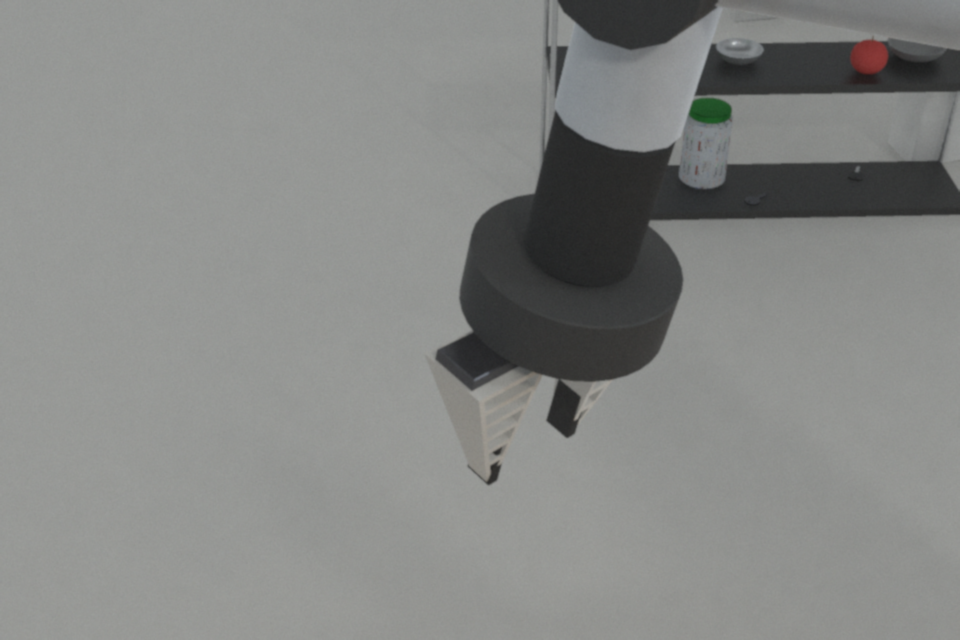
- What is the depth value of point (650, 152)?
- roughly 0.42 metres
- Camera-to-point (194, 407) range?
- roughly 1.88 metres
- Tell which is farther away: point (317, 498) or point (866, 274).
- point (866, 274)
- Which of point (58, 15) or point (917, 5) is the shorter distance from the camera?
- point (917, 5)
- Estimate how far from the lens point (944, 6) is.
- roughly 0.32 metres
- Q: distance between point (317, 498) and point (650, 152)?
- roughly 1.37 metres
